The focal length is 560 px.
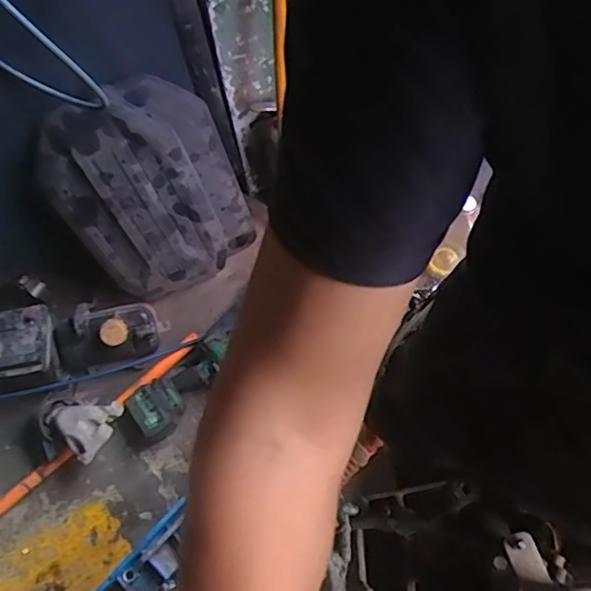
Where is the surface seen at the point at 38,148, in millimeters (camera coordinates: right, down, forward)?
(-482, -275, 1042)

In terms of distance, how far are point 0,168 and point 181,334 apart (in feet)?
1.988

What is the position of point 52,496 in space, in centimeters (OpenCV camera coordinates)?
(-58.6, 48.4, 134.1)

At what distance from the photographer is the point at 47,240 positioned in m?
1.312

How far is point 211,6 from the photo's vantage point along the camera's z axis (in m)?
1.179

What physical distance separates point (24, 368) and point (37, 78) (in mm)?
695

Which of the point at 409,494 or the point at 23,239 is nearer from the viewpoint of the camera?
the point at 409,494

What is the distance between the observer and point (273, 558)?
279 millimetres

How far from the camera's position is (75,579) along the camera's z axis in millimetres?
1268

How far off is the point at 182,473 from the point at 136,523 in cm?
15.2

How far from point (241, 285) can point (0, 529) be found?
2.786 ft

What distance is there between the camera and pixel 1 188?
43.50 inches

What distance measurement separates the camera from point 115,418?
133.8 centimetres

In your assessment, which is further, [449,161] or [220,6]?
[220,6]

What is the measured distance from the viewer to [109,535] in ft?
4.276

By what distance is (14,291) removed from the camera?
1591mm

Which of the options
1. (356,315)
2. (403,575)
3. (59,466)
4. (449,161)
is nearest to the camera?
(449,161)

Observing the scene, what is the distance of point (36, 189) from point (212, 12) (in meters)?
0.530

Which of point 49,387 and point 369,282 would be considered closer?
point 369,282

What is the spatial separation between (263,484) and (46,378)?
4.083 feet

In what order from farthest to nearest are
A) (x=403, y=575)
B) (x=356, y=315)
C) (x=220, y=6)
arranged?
(x=220, y=6) > (x=403, y=575) > (x=356, y=315)

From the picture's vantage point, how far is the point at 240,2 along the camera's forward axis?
3.790 feet

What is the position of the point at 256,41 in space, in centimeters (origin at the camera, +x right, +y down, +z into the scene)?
(-8.6, -55.5, 121.3)
